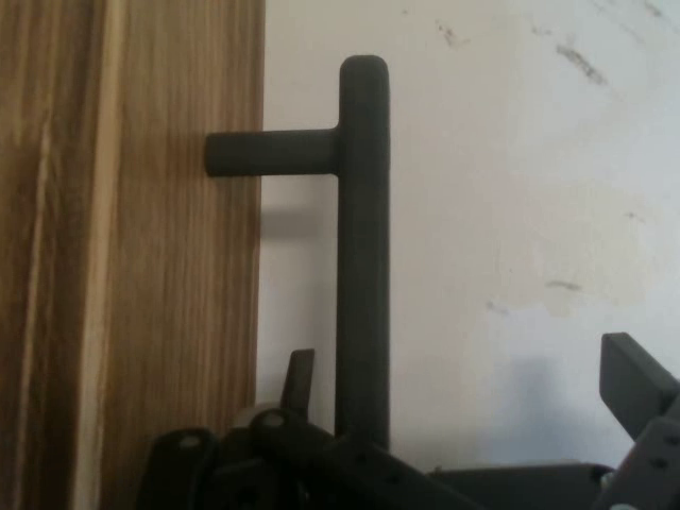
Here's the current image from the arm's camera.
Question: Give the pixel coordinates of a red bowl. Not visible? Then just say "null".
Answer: null

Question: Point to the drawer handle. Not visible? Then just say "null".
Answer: (362, 255)

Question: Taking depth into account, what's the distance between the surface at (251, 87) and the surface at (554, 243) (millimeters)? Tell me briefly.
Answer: roughly 129 mm

